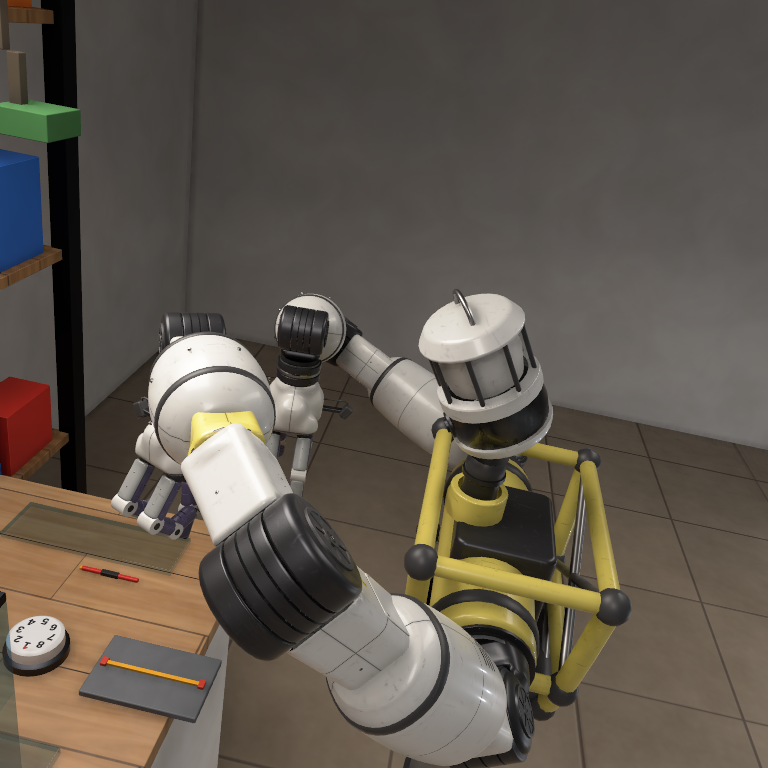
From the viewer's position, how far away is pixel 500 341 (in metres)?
1.068

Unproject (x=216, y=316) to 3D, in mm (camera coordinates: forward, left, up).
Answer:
(1044, 240, 97)

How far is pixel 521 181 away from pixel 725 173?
110.1 cm

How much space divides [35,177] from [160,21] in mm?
2305

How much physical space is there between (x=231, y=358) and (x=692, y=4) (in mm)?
3818

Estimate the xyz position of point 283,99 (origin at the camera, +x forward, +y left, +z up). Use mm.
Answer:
(4162, 575, 1628)

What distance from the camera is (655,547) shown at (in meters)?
3.499

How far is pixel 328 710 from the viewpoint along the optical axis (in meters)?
2.386

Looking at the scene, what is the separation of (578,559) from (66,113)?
1.273 metres

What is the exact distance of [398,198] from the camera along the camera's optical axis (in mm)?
4306

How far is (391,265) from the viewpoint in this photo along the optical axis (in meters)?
4.485

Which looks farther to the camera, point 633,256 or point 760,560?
point 633,256

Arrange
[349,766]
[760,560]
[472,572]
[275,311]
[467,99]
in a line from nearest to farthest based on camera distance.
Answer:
[472,572] < [349,766] < [760,560] < [467,99] < [275,311]

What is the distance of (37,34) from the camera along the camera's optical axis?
268.2 cm

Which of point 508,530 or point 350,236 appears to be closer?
point 508,530

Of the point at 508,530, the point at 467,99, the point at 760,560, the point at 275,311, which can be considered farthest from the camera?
the point at 275,311

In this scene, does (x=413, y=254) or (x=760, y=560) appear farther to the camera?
(x=413, y=254)

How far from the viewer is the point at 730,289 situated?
13.956ft

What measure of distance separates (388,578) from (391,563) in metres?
0.096

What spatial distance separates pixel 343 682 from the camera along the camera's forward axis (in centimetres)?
75.0

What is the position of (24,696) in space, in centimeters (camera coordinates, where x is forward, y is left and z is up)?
(129.7, 64.1, -55.7)

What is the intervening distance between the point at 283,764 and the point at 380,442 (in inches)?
77.54

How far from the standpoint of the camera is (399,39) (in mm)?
3944
